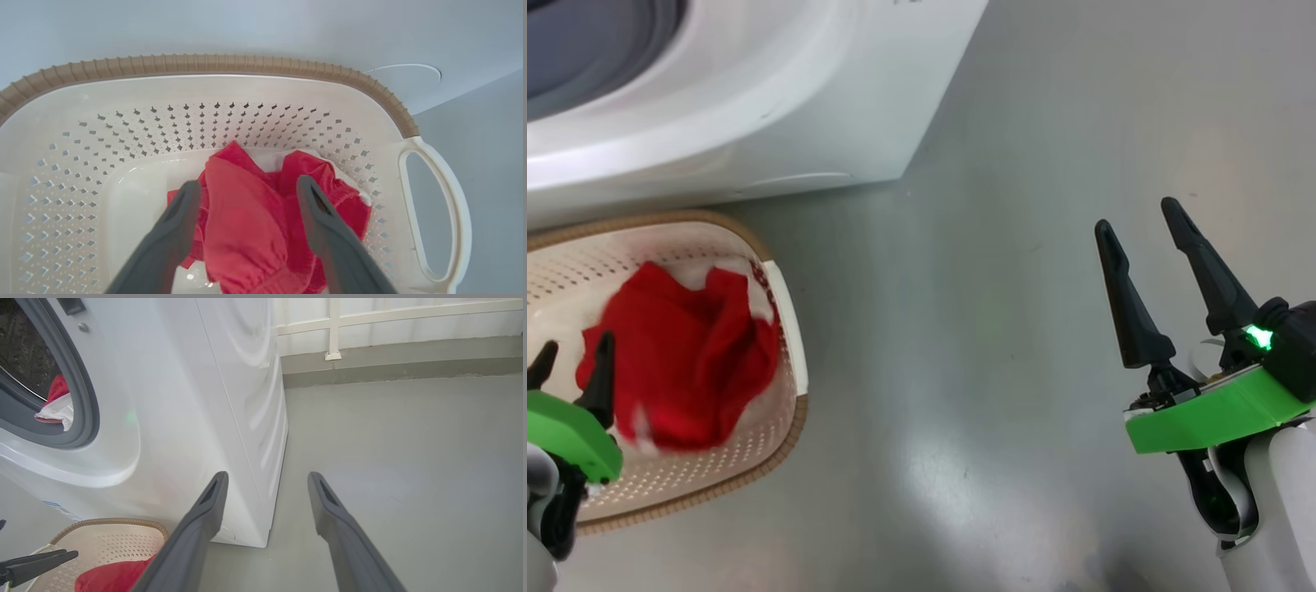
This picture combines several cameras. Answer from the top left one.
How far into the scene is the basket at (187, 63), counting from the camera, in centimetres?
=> Around 15.4 cm.
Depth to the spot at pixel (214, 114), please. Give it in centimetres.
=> Around 19.3 cm.
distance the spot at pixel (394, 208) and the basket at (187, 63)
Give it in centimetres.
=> Around 18.2 cm.
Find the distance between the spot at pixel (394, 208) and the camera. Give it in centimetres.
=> Around 18.6 cm.
